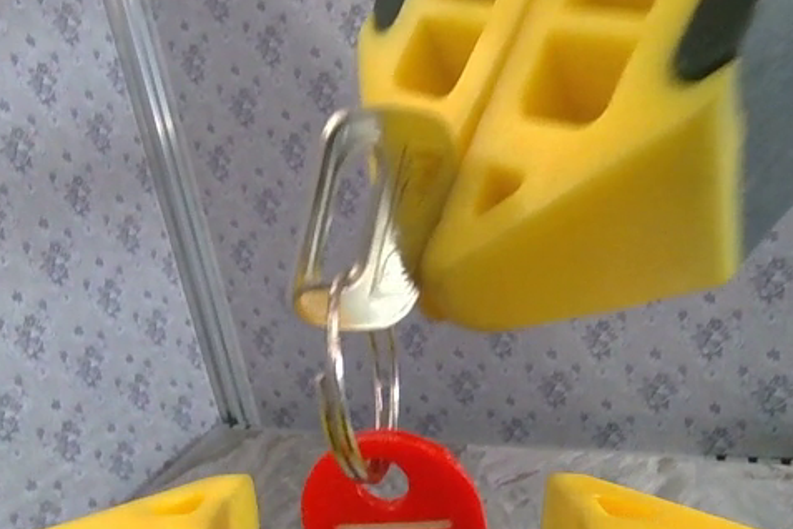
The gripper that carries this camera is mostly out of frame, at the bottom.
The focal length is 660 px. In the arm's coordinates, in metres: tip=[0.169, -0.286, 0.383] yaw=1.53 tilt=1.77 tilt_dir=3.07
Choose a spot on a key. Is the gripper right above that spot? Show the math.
Key: pixel (384, 242)
Where the gripper would land: (400, 522)
Error right in the picture ~ 0.006 m, after correcting for the viewing angle (in raw pixels, the point is left of the landing spot)
Error up in the picture ~ -0.010 m, after correcting for the viewing angle (in raw pixels, the point is above the landing spot)
Picture right, in the arm's axes = (cos(yaw), sin(yaw)) = (cos(1.53), sin(1.53)) = (0.041, 0.999)
Picture up, in the arm's axes = (-sin(yaw), cos(yaw)) = (-0.999, 0.041)
Move = error right * picture right + error up * picture up = 0.006 * (0.041, 0.999) + (-0.010) * (-0.999, 0.041) = (0.010, 0.006) m
New position = tip + move = (0.169, -0.286) + (0.010, 0.006) = (0.179, -0.280) m
Length of the move = sqrt(0.010**2 + 0.006**2) = 0.012 m
Lined up (within 0.02 m)? 0.012 < 0.02, so yes
